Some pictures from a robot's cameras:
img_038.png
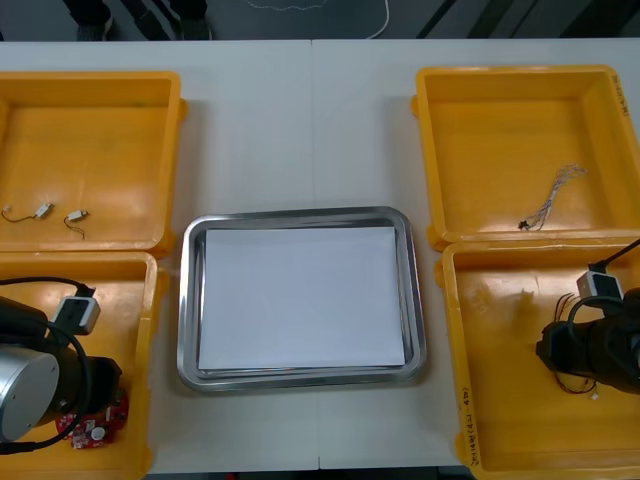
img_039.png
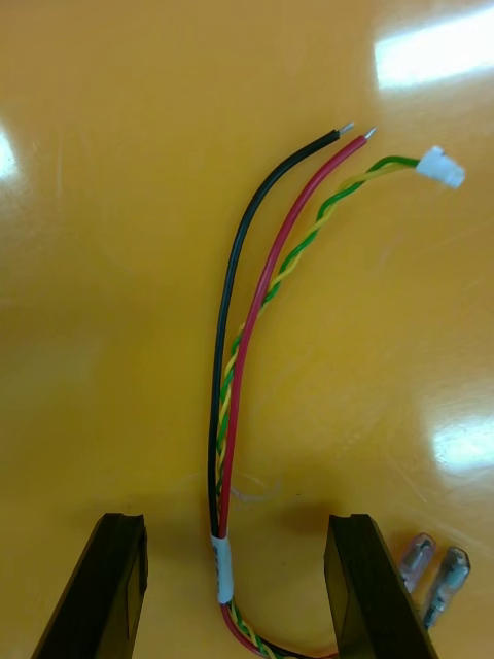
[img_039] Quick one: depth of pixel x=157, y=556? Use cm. 11.1
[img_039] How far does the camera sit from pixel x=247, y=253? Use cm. 8.6
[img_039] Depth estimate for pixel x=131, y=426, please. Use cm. 9.8
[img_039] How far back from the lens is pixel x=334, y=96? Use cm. 7.7
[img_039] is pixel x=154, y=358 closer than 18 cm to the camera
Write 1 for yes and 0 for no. 1
